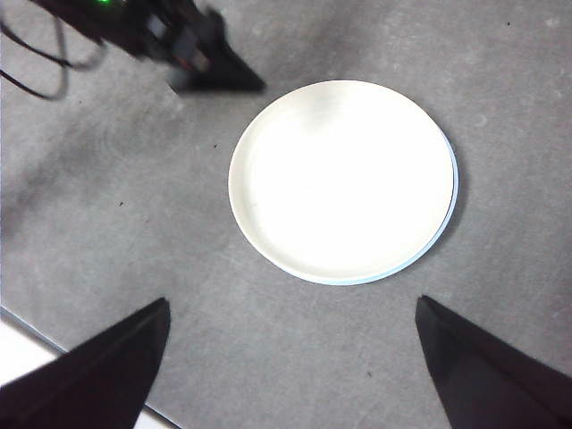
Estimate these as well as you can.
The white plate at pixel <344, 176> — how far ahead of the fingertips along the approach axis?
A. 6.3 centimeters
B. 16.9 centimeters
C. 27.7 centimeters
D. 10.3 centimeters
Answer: C
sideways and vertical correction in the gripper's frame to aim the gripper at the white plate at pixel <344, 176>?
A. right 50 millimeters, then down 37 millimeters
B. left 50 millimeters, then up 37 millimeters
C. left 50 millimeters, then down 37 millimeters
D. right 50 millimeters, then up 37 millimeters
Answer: A
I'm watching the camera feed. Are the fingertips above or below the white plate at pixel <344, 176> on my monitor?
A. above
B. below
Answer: B
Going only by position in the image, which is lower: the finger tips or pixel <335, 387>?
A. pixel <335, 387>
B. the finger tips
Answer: A
